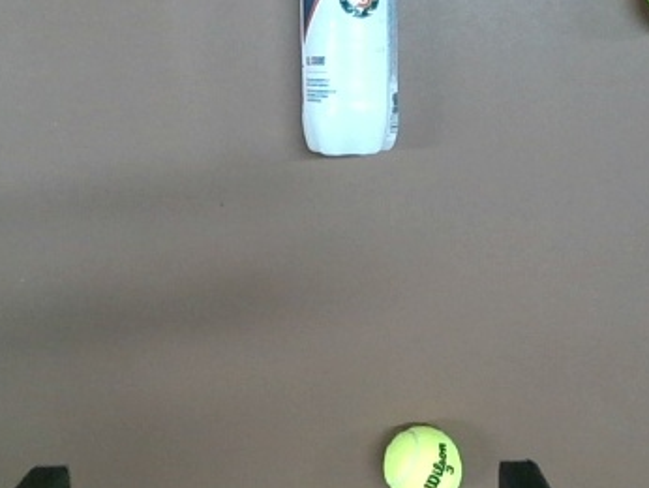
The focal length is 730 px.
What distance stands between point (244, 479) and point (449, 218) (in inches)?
12.12

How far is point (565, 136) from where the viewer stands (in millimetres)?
601

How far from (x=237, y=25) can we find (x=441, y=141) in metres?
0.194

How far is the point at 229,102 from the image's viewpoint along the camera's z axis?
1.964ft

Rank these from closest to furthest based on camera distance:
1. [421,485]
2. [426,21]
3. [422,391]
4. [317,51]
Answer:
[317,51], [426,21], [421,485], [422,391]

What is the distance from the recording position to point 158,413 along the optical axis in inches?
26.40

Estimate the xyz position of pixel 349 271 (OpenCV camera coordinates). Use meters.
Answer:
(0.022, 0.023, 0.634)

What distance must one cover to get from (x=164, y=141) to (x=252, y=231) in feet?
0.348

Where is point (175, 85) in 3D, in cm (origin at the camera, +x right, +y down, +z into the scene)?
(-12.3, -13.1, 59.6)

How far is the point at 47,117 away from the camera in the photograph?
1.979 feet

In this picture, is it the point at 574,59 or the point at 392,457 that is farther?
the point at 392,457

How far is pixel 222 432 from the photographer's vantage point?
0.674 meters

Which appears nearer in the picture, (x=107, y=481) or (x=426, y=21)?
(x=426, y=21)

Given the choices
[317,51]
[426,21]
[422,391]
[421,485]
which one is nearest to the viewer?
[317,51]

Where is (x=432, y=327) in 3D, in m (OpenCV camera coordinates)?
(0.095, 0.073, 0.645)

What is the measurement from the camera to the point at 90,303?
2.114ft

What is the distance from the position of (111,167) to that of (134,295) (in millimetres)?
114

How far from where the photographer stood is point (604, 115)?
1.954ft

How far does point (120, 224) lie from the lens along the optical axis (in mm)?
626

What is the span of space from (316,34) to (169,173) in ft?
0.589

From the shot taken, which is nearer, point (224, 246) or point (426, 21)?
point (426, 21)

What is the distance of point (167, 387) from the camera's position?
2.176 feet

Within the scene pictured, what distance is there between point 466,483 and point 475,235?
238 millimetres
